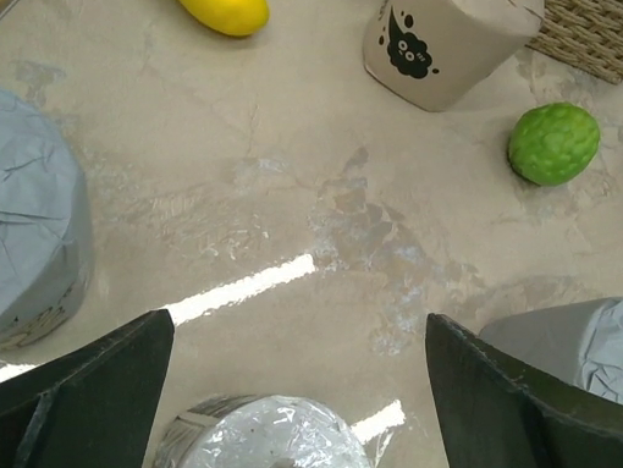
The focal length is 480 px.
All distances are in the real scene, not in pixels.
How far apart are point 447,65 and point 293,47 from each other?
0.132m

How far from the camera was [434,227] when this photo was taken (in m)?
0.405

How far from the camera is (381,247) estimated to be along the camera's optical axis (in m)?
0.383

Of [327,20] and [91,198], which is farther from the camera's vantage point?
[327,20]

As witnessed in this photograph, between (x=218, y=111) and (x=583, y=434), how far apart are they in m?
0.352

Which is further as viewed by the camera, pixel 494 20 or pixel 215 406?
pixel 494 20

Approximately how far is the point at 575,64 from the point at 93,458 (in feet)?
1.972

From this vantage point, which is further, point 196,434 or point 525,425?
point 196,434

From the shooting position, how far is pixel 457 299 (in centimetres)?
39.1

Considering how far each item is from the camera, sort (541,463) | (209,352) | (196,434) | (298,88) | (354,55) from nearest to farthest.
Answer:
(541,463)
(196,434)
(209,352)
(298,88)
(354,55)

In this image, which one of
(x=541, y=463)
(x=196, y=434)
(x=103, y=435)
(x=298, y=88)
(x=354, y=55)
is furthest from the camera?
(x=354, y=55)

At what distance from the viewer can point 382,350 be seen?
35.6cm

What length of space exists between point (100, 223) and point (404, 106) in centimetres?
27.6

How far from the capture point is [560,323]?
31.1 centimetres

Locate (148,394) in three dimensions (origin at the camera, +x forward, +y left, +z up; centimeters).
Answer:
(12.8, 4.4, -4.3)

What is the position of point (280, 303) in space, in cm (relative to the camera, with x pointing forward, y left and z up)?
(34.2, 2.2, -5.0)

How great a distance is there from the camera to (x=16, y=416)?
2.91 inches

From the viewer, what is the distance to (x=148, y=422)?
12.8cm

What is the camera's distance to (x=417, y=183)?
1.357 feet

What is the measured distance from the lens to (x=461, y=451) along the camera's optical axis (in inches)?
4.28

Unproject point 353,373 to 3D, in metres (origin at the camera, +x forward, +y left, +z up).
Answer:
(0.343, -0.031, -0.101)

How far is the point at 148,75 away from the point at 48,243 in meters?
0.205

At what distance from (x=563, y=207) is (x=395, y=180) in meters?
0.188
